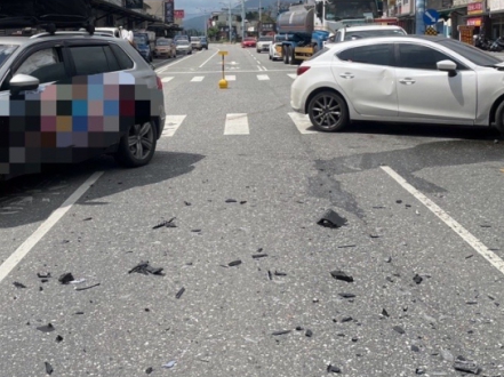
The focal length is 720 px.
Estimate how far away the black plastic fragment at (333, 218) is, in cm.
633.2
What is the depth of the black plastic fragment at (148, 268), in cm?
516.8
